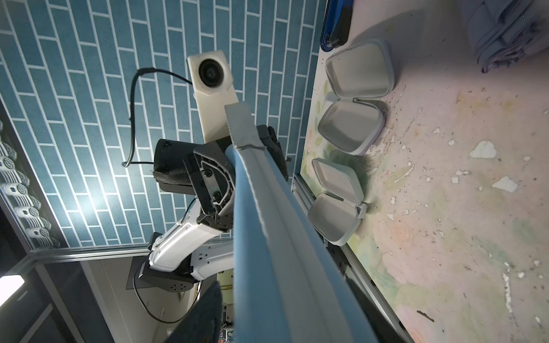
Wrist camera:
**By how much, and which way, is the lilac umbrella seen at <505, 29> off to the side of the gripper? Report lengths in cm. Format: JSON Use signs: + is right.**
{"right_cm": 17.6}

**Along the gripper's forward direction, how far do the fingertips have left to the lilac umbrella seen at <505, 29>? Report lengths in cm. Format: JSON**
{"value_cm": 12.1}

